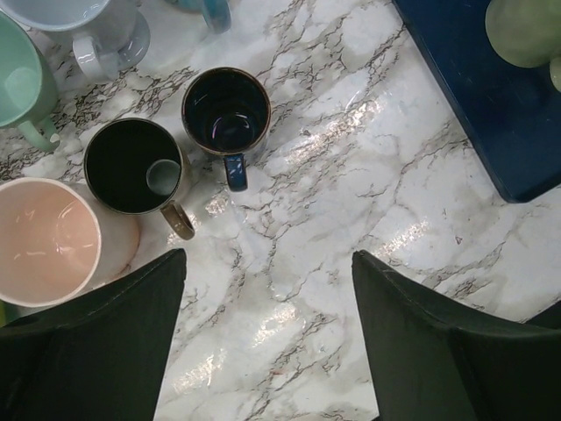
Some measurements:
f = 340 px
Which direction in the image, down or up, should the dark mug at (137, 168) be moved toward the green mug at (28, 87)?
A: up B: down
A
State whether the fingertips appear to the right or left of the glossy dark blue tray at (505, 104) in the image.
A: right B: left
B
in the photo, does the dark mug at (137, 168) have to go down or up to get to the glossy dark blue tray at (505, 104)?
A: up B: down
A
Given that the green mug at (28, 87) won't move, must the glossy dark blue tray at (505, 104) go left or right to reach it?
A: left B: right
A
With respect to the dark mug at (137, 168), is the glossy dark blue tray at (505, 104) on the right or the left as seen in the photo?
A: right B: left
A
